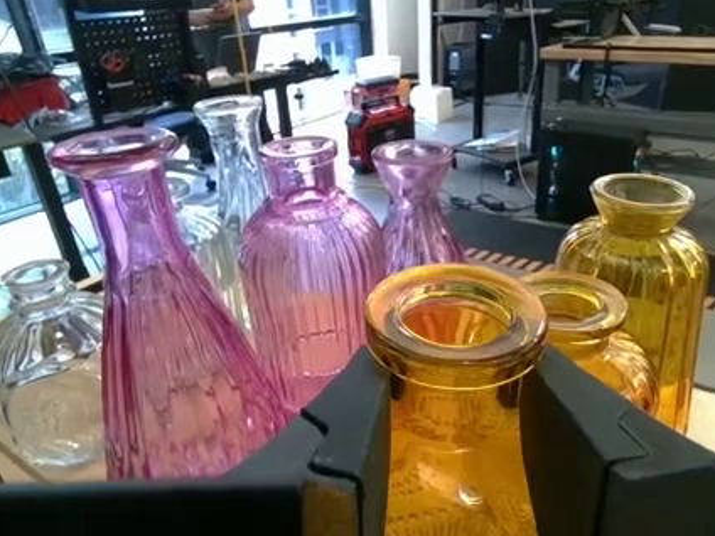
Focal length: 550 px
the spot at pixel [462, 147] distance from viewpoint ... 3.49 metres
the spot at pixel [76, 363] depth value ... 0.24 metres
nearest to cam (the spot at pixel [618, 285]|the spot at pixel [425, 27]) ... the spot at pixel [618, 285]
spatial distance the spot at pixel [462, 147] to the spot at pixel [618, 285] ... 3.44 metres
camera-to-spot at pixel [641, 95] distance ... 3.15 metres
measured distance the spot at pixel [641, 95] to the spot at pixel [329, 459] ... 3.68 metres
